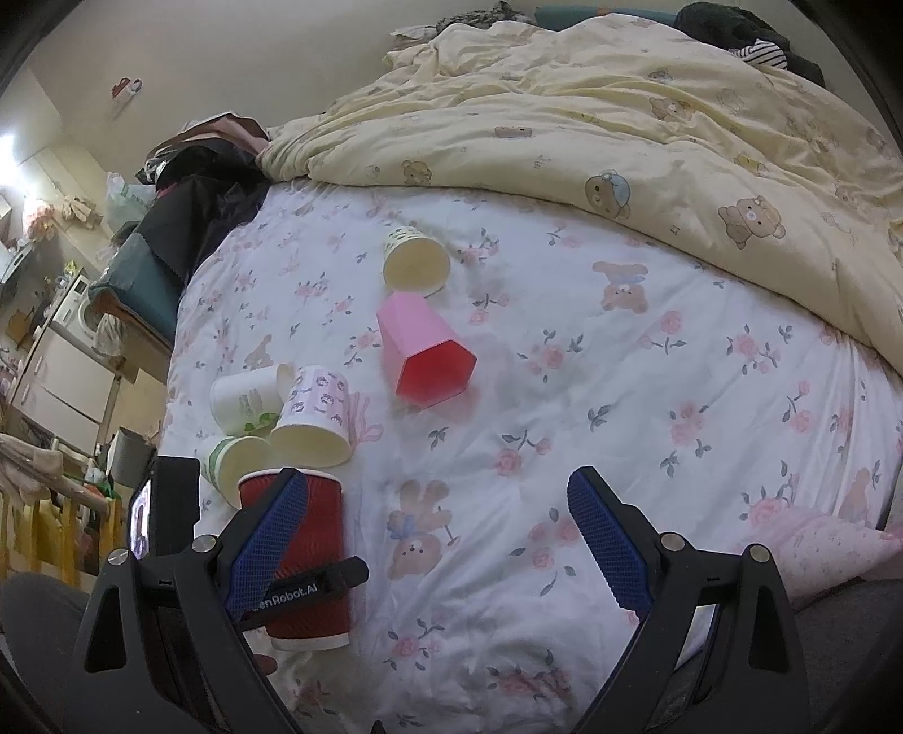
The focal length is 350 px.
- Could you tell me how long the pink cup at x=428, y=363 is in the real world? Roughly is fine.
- close to 104 mm
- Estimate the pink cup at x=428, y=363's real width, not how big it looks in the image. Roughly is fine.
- 61 mm, roughly.
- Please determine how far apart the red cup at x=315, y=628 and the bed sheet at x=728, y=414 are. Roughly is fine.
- Roughly 321 mm in a straight line.
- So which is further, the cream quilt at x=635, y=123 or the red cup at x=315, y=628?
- The cream quilt, by depth.
